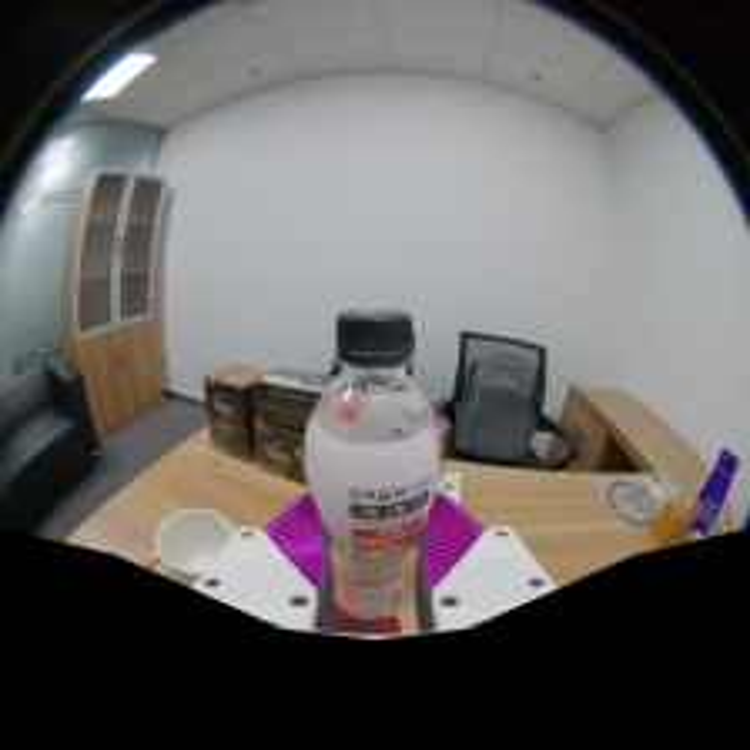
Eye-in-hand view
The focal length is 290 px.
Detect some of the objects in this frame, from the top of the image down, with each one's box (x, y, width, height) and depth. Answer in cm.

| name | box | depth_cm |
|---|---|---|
| black office chair | [435, 331, 144, 138] | 106.9 |
| brown cardboard box | [204, 365, 61, 97] | 42.9 |
| brown cardboard box | [254, 419, 54, 66] | 43.3 |
| white bowl | [157, 509, 77, 67] | 23.4 |

